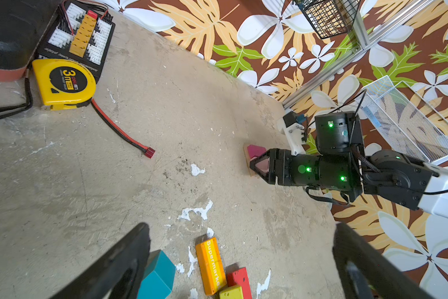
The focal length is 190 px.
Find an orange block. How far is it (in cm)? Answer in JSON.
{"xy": [213, 276], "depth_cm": 25.7}
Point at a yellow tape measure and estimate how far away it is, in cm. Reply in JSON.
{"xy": [66, 81], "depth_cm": 23.3}
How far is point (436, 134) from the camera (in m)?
0.583
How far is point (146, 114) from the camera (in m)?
0.325
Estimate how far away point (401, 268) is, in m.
0.581
